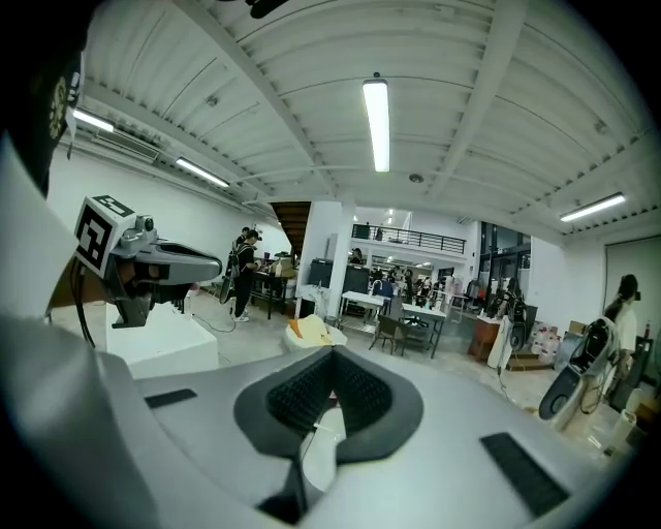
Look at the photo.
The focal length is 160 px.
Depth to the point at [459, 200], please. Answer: 231.4 cm.
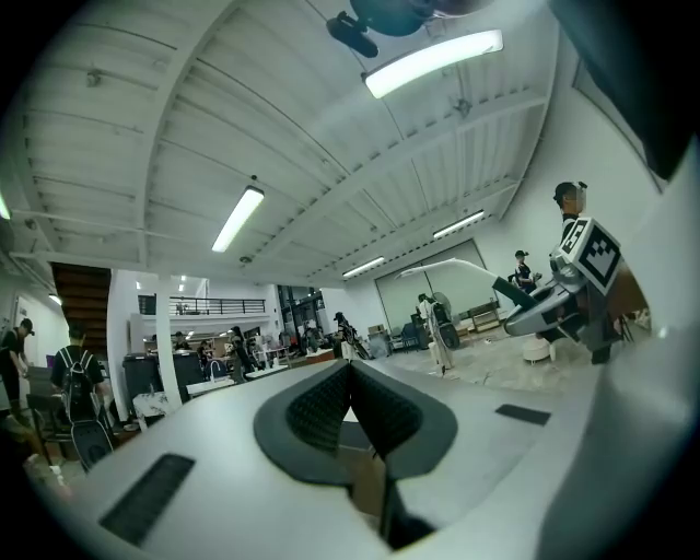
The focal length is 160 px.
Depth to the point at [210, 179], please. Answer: 125.7 cm.
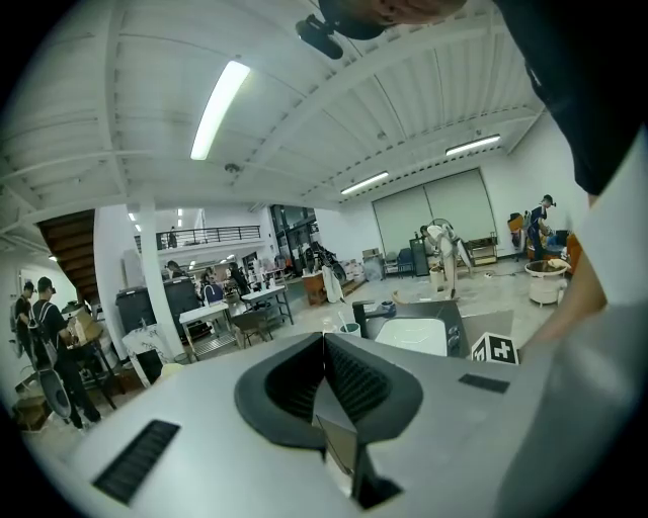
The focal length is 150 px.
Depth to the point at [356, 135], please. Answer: 200.2 cm.
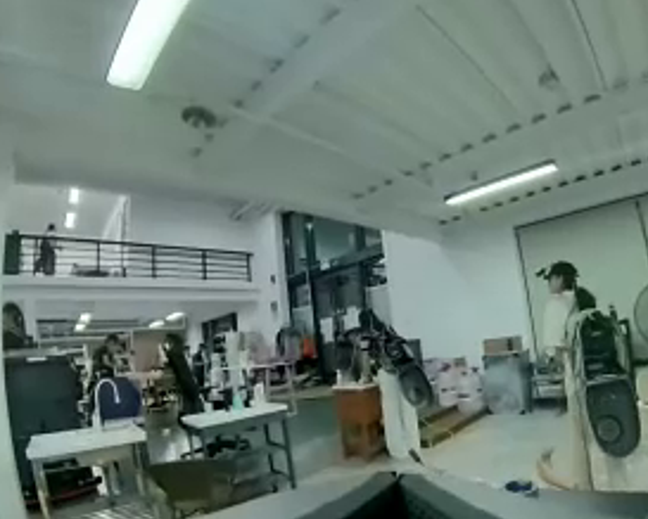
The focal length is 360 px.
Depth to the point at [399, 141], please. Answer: 313.5 cm.
